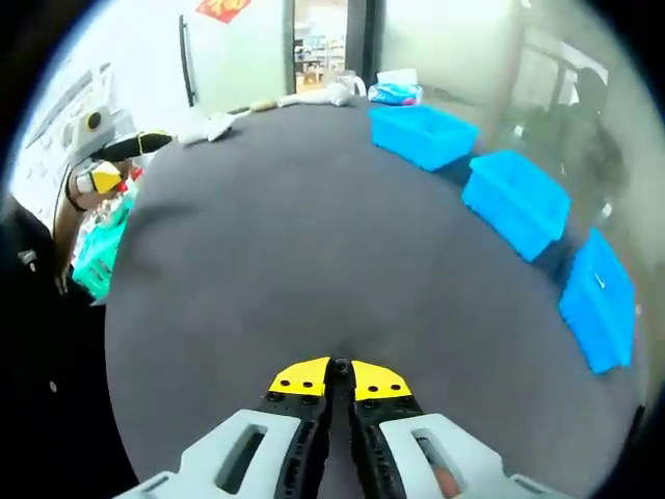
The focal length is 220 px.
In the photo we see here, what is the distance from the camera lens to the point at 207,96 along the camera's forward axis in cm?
100.2

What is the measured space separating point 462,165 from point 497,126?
229 millimetres

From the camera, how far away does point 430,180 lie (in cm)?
24.2

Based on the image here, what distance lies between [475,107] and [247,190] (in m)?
0.519

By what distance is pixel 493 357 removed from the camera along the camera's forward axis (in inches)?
4.62

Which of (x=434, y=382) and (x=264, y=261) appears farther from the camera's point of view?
(x=264, y=261)

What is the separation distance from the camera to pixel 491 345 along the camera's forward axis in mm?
123

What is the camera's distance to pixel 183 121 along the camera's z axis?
1.042 m

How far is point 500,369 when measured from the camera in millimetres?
111

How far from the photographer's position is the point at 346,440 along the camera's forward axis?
3.58 inches

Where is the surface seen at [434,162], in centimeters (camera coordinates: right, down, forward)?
(11.8, -11.9, 24.5)

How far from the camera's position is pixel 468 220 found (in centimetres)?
20.0

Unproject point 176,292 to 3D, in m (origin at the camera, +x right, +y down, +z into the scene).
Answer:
(-0.138, 0.030, 0.142)

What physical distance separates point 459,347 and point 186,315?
7.81 inches

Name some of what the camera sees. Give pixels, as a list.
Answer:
- open doorway [321,47]

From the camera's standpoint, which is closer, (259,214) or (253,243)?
(253,243)

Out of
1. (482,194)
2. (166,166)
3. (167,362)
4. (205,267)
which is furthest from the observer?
(166,166)

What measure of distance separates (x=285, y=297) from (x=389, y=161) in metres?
0.217
